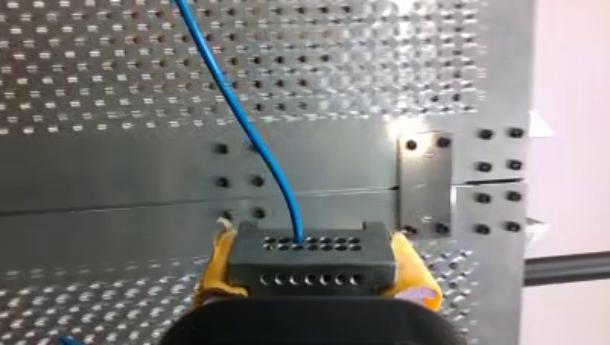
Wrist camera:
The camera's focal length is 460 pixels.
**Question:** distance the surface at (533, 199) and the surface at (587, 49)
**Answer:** I get 152 millimeters.

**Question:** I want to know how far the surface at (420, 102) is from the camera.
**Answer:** The depth is 417 millimeters.

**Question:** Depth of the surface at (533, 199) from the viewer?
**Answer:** 465 millimeters.

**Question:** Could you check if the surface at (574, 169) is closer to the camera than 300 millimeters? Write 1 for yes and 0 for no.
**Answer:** 0

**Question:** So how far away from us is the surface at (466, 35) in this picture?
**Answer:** The surface at (466, 35) sits about 413 millimeters away.

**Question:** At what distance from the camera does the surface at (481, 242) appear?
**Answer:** Close to 440 millimeters.

